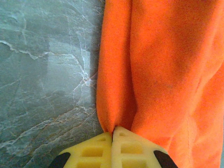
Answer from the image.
In a straight line, how far is the orange cloth at 157,70 from the fingertips?
Options: 25 millimeters | 52 millimeters
52 millimeters

